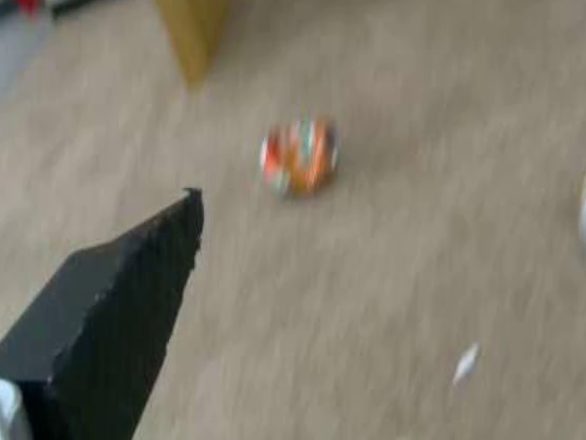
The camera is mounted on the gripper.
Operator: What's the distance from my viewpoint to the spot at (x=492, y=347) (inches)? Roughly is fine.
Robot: It's roughly 17 in from the lens.
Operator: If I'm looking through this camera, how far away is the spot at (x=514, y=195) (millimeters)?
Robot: Close to 533 mm.
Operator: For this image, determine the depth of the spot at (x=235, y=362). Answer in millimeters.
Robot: That's 535 mm.
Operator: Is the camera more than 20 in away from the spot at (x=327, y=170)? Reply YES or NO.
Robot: YES.
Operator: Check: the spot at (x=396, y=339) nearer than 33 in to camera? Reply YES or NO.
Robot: YES.
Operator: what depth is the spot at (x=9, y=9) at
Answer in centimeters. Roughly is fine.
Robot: I'd estimate 182 cm.
